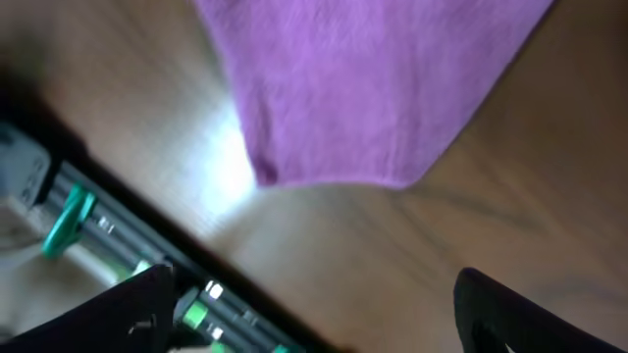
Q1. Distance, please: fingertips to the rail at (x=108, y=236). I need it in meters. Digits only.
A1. 0.281

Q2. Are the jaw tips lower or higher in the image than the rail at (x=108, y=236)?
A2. lower

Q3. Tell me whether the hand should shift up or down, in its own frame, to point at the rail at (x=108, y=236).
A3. down

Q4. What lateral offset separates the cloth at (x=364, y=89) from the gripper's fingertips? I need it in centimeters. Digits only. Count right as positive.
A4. 3.7

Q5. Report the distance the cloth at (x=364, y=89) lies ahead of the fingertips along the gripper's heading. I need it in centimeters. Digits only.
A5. 16.3

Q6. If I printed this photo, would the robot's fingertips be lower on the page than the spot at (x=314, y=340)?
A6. no

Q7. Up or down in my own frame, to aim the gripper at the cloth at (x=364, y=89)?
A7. up

